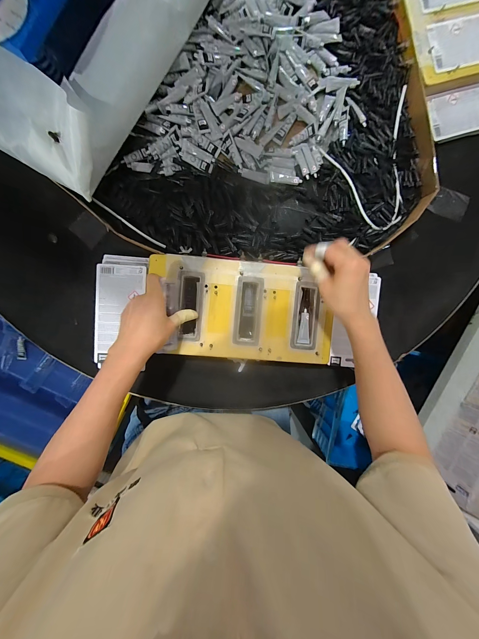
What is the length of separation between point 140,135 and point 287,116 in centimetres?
25.1

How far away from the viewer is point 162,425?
0.364 metres

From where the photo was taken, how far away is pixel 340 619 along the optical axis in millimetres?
145

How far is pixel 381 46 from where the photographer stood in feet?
1.305

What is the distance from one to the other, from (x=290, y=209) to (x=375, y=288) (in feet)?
0.679

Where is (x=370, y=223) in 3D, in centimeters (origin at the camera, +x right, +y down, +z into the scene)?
(23.5, -17.2, 41.3)

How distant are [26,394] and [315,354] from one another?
666 millimetres

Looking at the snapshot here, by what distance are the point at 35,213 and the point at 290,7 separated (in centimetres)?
55.7

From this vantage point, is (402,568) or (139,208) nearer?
(402,568)

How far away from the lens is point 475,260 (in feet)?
1.467

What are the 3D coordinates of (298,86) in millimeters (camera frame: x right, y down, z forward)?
(101, -397, 390)

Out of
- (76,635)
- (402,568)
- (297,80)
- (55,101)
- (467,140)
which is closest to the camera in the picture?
(76,635)

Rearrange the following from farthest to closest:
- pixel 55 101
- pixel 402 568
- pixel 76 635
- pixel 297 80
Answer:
pixel 297 80, pixel 55 101, pixel 402 568, pixel 76 635

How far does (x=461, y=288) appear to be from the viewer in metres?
0.449

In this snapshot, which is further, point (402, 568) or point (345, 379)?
point (345, 379)

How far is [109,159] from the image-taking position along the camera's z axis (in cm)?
35.8

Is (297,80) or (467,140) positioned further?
(467,140)

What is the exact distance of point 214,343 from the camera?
38.6 centimetres

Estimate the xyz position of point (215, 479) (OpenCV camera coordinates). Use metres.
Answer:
(-0.022, 0.148, 0.216)

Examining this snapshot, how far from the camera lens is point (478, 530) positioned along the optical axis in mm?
337

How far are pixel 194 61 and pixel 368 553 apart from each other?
0.659 m

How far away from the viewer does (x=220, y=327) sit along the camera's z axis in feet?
1.267

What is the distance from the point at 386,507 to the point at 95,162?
564 millimetres
